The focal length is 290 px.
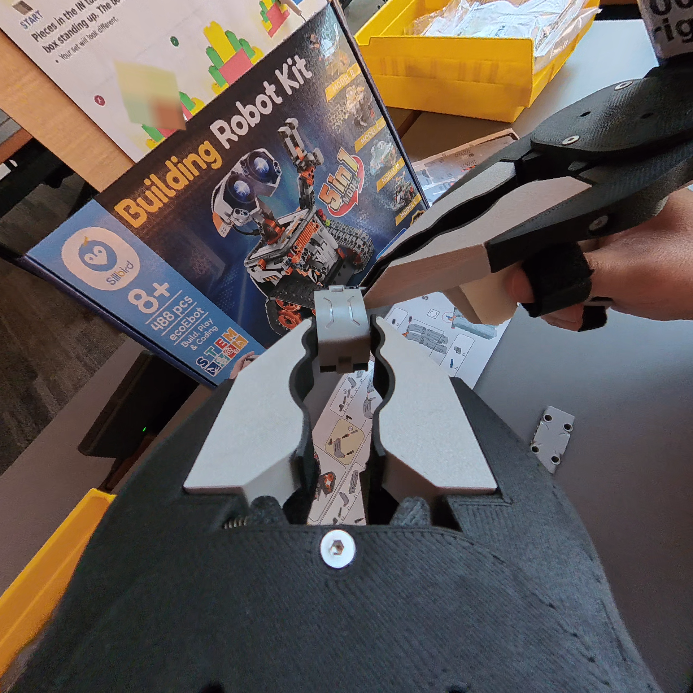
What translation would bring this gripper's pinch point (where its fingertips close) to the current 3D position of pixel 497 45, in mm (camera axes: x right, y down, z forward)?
(193, -368, 217)

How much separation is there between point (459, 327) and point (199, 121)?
0.304 meters

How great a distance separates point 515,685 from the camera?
37 millimetres

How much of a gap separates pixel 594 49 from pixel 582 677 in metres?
0.752

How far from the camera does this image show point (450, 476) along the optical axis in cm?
6.5

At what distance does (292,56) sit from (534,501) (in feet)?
1.108

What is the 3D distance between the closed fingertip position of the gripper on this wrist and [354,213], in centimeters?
19.7

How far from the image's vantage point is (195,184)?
0.768 ft

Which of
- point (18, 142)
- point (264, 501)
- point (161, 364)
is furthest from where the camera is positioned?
point (18, 142)

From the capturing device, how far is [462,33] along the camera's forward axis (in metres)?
0.430

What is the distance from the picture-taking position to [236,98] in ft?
0.759

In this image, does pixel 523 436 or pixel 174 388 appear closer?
pixel 523 436

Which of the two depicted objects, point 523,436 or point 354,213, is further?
point 354,213

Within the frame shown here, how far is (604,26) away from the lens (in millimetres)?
474

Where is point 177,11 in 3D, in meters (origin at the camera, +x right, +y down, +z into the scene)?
(-0.147, -0.290, 0.252)

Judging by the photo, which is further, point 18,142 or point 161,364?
point 18,142

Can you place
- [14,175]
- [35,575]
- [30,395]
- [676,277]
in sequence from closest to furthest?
[676,277] → [35,575] → [14,175] → [30,395]

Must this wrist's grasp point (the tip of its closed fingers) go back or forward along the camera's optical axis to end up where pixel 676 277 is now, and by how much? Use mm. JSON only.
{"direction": "back", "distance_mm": 24}

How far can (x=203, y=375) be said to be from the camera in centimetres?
28.0

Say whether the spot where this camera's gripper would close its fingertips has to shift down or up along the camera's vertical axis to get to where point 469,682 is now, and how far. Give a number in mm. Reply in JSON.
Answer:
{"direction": "down", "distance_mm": 58}

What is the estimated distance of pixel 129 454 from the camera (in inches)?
14.37

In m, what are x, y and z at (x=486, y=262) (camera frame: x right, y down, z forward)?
(0.059, -0.035, 0.121)

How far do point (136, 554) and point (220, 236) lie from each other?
0.251m

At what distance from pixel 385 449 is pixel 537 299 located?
0.366 ft

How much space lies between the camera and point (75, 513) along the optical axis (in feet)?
0.801

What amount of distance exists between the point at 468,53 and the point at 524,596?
0.580m

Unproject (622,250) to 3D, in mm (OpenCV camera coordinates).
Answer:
(126, -44, 133)
